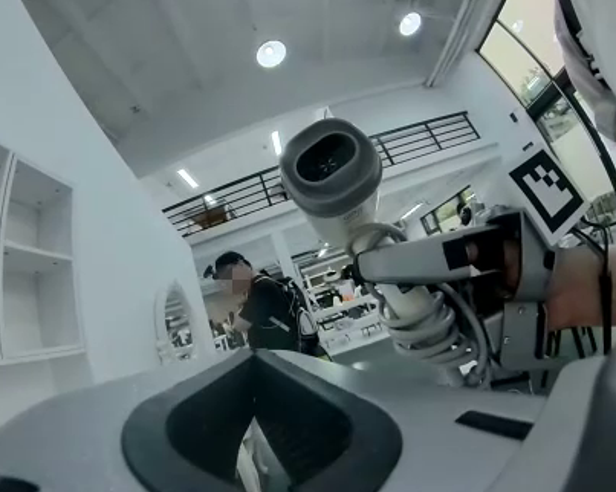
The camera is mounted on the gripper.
> Pick the nearer of the surface at (x=252, y=63) and the surface at (x=112, y=69). Reply in plain English.
The surface at (x=112, y=69) is nearer the lens.
> Looking at this photo, what's the depth of the surface at (x=230, y=436) (inches)? No need to be exact. Reply in plain English.
I'd estimate 3 inches.
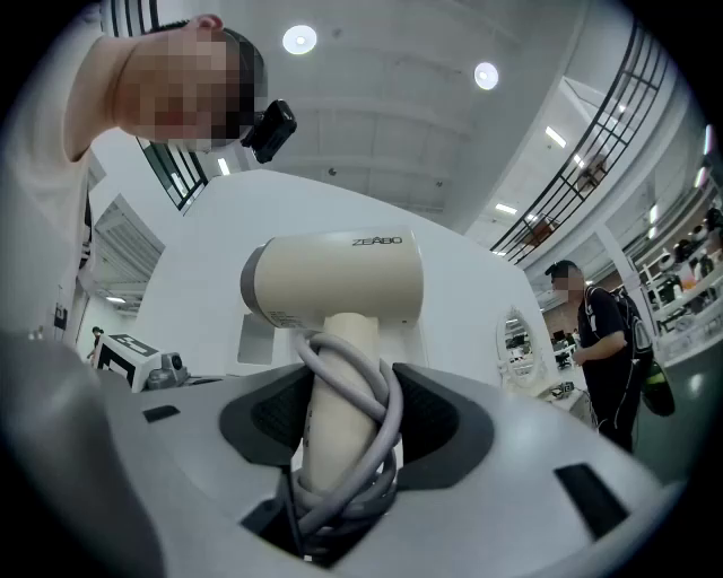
> Pick the nearer of the surface at (x=251, y=246) and the surface at (x=511, y=216). Reply in plain English.
The surface at (x=251, y=246) is nearer the lens.
> Looking at this photo, what's the depth of the surface at (x=329, y=168) (inches)? No need to be exact. Reply in plain English.
I'd estimate 146 inches.
